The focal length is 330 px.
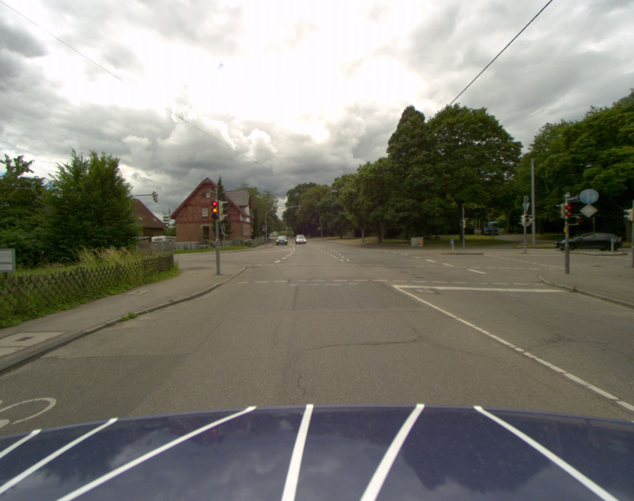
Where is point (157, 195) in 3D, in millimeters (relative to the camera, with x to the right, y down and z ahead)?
(-15242, -5279, 30831)

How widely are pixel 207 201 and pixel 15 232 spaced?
31.9m

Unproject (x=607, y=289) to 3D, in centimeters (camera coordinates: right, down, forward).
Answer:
(833, 111, 961)

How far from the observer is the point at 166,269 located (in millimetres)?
13563

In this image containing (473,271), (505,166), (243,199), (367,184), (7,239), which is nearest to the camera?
(473,271)

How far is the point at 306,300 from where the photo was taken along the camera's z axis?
877 cm

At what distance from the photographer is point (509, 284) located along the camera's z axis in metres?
10.8

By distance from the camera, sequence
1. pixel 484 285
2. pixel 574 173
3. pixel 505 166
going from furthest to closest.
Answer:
pixel 505 166
pixel 574 173
pixel 484 285

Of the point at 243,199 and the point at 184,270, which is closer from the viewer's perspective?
the point at 184,270

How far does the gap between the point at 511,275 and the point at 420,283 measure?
5.12 metres

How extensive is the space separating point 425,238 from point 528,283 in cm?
3783

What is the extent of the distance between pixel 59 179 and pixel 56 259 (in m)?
7.30

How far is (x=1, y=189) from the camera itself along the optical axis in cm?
1959

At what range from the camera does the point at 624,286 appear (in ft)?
33.5

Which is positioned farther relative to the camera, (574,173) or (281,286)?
(574,173)

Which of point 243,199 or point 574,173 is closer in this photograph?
point 574,173

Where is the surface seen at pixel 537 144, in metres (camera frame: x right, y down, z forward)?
(32.21, -15.59, 48.15)

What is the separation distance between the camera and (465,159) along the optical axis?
36.1m

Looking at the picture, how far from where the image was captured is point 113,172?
19.0 m

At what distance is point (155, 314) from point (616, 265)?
20.9m

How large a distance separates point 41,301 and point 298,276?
869cm

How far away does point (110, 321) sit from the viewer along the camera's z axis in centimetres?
676

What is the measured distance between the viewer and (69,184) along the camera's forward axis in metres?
17.4
